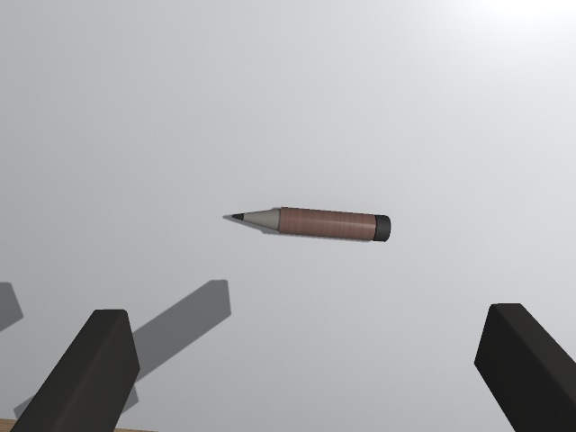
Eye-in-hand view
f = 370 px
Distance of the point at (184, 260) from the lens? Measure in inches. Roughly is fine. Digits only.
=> 9
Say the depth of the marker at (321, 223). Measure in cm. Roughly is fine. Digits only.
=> 21
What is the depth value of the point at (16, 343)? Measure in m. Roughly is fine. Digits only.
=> 0.27
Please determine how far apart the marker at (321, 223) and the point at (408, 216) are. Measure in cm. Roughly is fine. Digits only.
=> 6
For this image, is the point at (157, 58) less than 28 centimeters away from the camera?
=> yes
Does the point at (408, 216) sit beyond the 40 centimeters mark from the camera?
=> no
